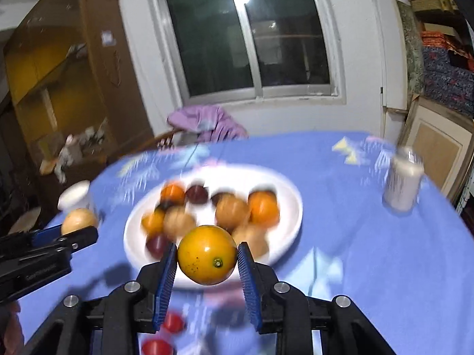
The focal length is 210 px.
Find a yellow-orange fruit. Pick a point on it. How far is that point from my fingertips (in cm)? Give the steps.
Where the fingertips would meet: pixel (209, 252), depth ≈ 12.9 cm
Yellow-orange fruit: pixel (207, 254), depth ≈ 11.4 cm
Ahead = object depth − fingertip depth = 11.4 − 12.9 = -1.5 cm
Right of the fingertips ≈ -0.2 cm
Down from the fingertips ≈ -0.3 cm
Distance = √(ahead² + right² + down²) = √((-1.5)² + (-0.2)² + (-0.3)²) = 1.5 cm
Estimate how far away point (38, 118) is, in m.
1.359
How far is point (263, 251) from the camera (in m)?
0.214
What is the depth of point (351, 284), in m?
0.177
